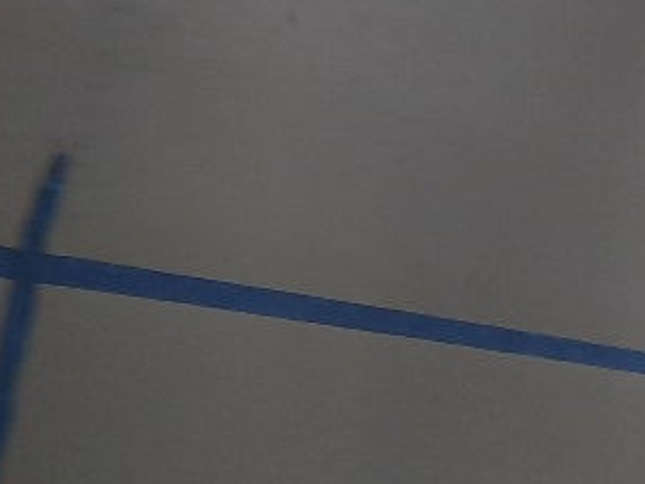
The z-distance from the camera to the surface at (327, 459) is 37.1 cm.
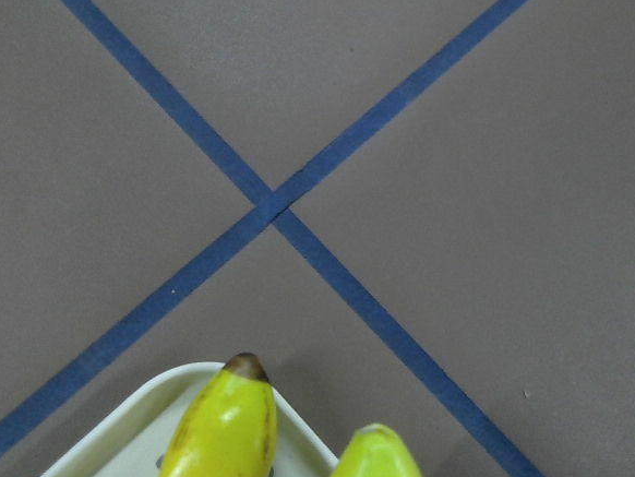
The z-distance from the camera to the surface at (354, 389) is 19.7 cm.
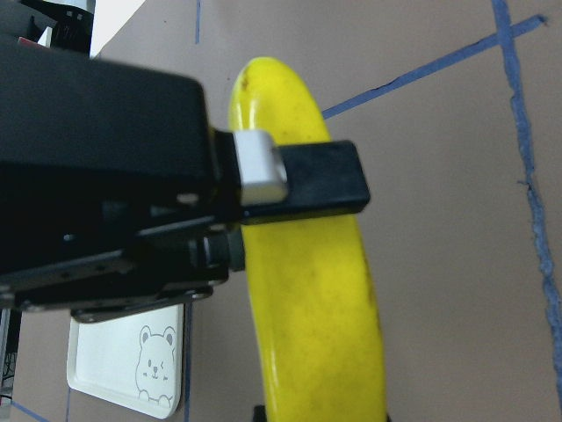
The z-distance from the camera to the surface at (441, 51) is 32.3 cm.
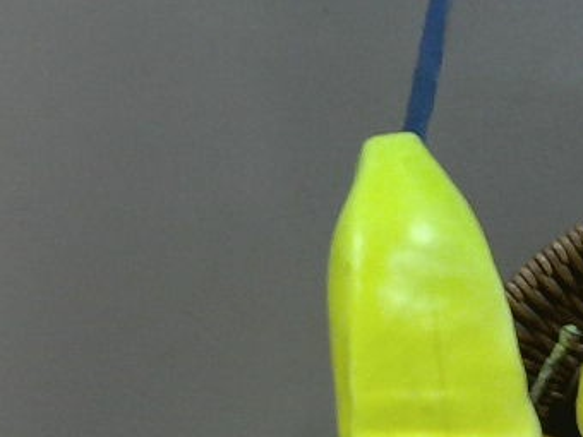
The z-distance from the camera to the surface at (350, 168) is 31.8 cm.
